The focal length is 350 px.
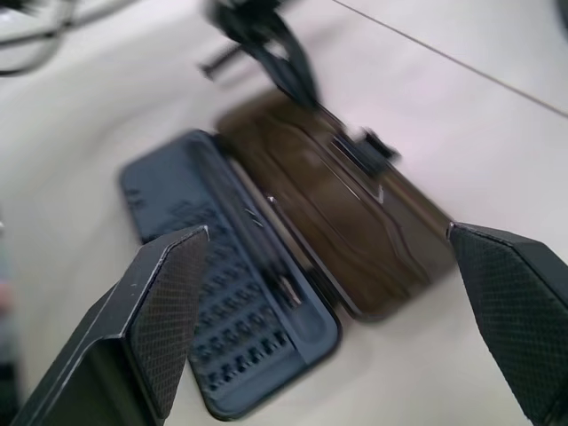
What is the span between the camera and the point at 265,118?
27.7 centimetres

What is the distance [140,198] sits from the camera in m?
0.259

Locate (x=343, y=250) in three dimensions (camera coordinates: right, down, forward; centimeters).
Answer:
(3.8, 2.3, 20.9)

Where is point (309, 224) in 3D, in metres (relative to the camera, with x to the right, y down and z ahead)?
(0.019, 0.008, 0.223)

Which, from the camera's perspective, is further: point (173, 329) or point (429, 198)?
point (429, 198)

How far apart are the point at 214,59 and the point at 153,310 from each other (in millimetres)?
323

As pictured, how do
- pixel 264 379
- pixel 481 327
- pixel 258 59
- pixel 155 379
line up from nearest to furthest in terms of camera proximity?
pixel 155 379
pixel 481 327
pixel 264 379
pixel 258 59

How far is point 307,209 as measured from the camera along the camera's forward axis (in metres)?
0.230

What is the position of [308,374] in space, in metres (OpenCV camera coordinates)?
(0.015, 0.085, 0.183)

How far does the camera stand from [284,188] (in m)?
0.241

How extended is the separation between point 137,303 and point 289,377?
0.135 meters

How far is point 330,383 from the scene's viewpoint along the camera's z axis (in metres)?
0.178

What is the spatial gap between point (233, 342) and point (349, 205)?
4.23 inches

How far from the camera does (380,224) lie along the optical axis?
21.2 centimetres

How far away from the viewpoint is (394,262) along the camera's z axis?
0.199 metres

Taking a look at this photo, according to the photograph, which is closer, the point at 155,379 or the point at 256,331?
the point at 155,379

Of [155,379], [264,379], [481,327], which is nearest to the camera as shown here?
[155,379]

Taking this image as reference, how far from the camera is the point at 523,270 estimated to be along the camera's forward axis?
0.069m

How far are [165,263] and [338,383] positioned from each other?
14.1 centimetres

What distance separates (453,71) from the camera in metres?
0.285

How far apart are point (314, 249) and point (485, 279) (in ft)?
0.439

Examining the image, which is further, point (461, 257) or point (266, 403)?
point (266, 403)

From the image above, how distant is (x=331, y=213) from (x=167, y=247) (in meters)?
0.158
